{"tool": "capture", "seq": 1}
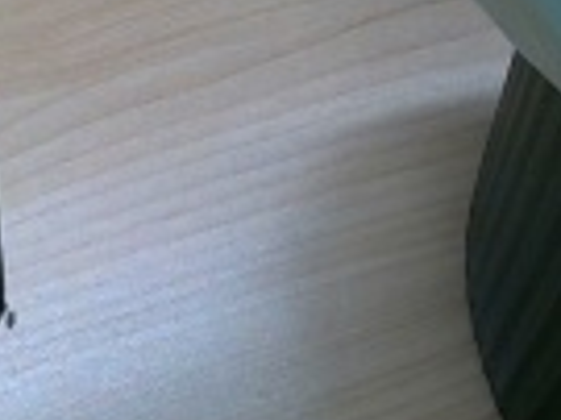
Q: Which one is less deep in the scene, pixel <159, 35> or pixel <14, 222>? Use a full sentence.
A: Of pixel <159, 35> and pixel <14, 222>, the camera is closer to pixel <14, 222>.
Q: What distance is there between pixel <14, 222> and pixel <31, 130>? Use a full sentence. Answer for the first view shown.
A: Pixel <14, 222> and pixel <31, 130> are 2.8 centimetres apart.
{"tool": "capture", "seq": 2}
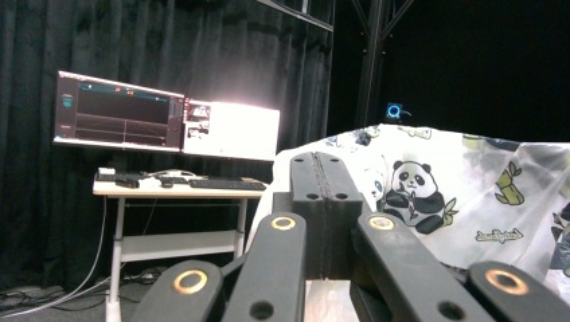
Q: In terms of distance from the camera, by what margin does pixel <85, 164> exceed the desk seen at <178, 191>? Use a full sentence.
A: Pixel <85, 164> is farther from the camera than the desk seen at <178, 191> by 25.5 centimetres.
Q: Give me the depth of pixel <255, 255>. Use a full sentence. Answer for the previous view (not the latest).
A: Pixel <255, 255> has a depth from the camera of 22.3 centimetres.
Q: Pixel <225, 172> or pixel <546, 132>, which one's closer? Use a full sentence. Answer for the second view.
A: In the depth comparison of pixel <546, 132> and pixel <225, 172>, the closer one is pixel <546, 132>.
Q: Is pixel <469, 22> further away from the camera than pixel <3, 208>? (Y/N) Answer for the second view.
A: N.
